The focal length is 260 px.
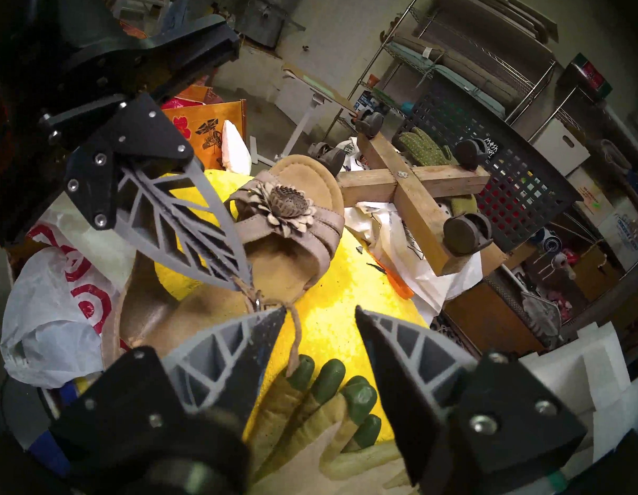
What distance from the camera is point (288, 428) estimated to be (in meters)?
0.17

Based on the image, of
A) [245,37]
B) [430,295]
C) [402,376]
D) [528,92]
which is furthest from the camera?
[245,37]

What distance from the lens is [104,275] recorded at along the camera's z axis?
0.17 meters

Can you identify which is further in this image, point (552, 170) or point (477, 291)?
point (477, 291)

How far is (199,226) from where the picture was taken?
0.415 ft

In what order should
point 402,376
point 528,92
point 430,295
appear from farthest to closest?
point 528,92
point 430,295
point 402,376

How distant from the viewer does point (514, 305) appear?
1.40 metres

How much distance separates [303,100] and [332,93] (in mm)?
977

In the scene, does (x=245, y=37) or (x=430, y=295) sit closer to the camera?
(x=430, y=295)

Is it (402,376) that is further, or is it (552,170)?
(552,170)

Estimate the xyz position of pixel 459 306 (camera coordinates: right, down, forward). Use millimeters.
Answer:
(953, 402, 1673)

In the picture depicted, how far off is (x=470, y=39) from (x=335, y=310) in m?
2.55

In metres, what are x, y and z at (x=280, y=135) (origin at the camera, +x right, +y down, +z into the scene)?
(-0.403, -1.172, 2.597)

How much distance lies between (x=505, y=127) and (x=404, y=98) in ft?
6.62

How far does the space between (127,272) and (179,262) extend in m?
0.10

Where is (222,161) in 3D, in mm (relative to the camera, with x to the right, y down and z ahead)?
(-150, -134, 388)

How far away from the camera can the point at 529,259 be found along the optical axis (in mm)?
1664

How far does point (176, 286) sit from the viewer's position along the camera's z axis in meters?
0.20

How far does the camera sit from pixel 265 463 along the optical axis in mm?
150

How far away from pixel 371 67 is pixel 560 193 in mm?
2504

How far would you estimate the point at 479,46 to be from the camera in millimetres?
1644

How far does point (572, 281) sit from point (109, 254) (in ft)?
7.68

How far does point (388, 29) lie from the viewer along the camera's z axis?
225.1 centimetres
